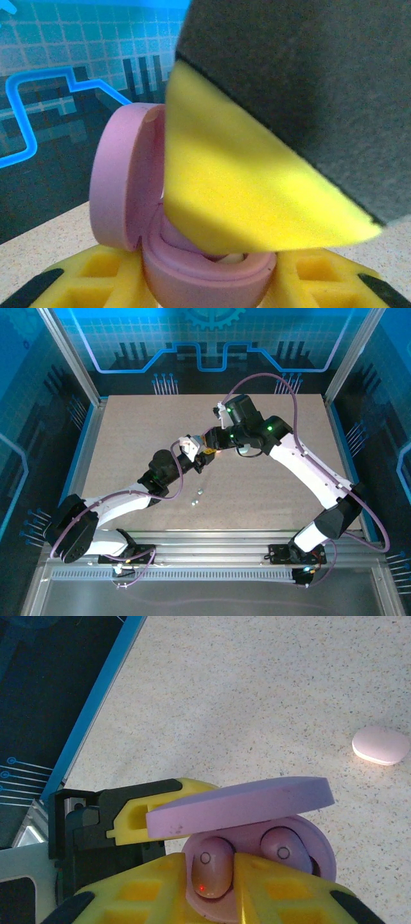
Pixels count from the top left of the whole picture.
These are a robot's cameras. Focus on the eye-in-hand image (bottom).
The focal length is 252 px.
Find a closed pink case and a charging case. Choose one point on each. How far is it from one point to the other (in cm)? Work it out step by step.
Closed pink case: at (381, 744), depth ≈ 29.8 cm
Charging case: at (321, 856), depth ≈ 8.9 cm
Offset across the image ≈ 18.0 cm
Depth offset = 29.8 - 8.9 = 20.9 cm
Distance = sqrt(offset across the image^2 + depth offset^2) = sqrt(18.0^2 + 20.9^2) = 27.6 cm
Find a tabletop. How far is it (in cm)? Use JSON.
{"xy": [257, 693], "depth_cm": 41.8}
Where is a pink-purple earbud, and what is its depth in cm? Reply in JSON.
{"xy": [207, 863], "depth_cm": 9.2}
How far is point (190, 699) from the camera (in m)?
0.48
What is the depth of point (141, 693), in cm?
55.1
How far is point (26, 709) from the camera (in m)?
0.56
